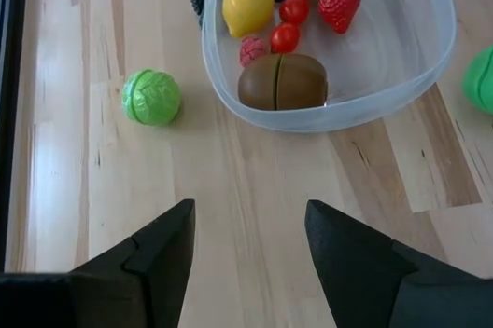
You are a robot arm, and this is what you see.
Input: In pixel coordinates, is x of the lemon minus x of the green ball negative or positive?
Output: positive
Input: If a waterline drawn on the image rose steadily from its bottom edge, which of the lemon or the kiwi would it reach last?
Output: the lemon
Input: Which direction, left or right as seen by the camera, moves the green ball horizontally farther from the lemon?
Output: left
